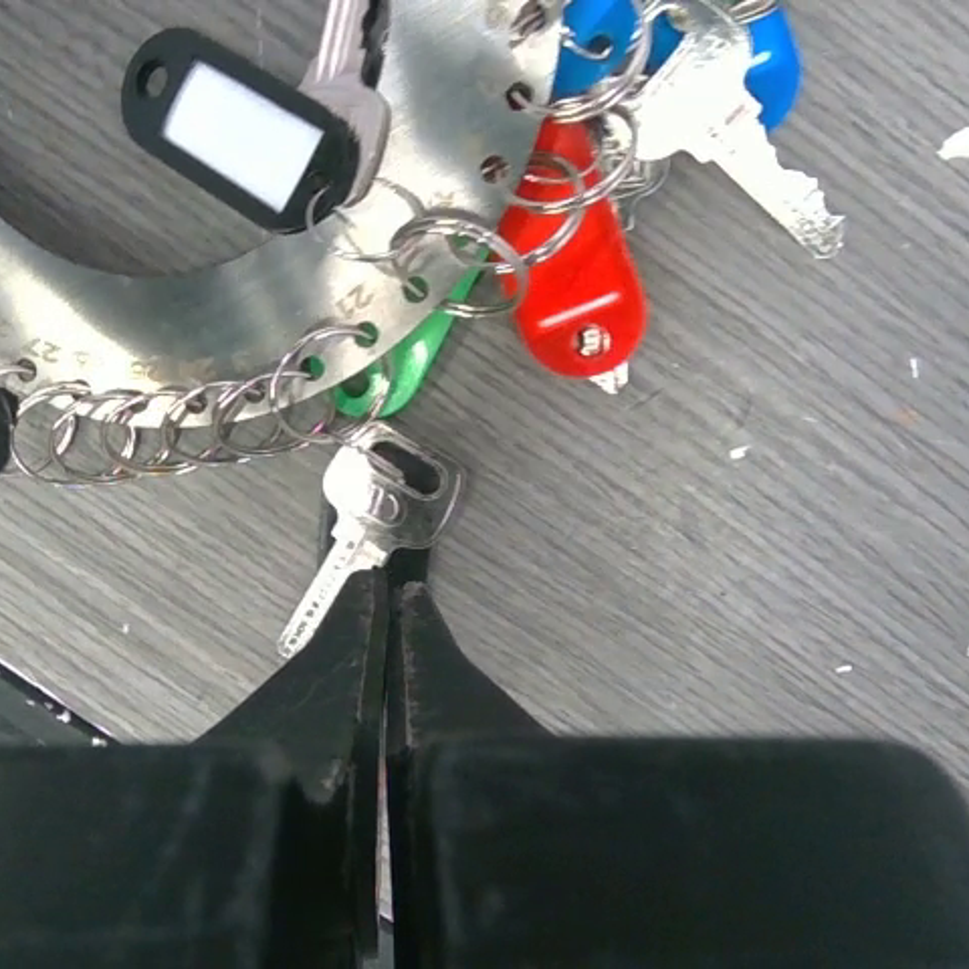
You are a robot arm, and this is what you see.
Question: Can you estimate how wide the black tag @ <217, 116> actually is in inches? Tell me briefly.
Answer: 0.8 inches, roughly.

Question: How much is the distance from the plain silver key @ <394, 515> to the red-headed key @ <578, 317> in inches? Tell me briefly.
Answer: Roughly 2.0 inches.

